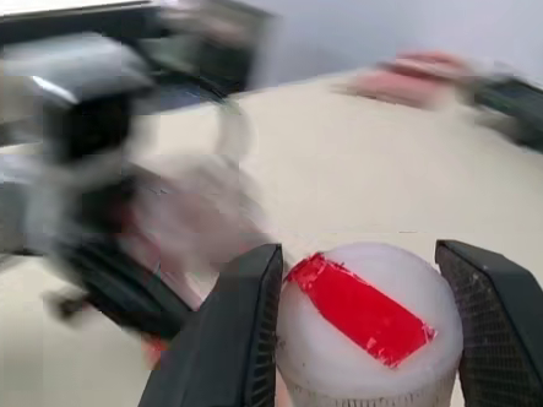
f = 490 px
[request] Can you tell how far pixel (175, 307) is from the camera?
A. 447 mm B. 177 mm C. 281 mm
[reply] B
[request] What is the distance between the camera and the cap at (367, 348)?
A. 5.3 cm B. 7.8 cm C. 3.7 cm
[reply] B
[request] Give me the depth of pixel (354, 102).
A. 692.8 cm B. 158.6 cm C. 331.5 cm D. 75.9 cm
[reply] D
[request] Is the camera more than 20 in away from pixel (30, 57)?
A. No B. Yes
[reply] A
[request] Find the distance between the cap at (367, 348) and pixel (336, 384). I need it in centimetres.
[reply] 0.8 cm
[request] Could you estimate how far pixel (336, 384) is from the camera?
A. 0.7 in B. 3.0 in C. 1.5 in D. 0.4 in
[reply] B
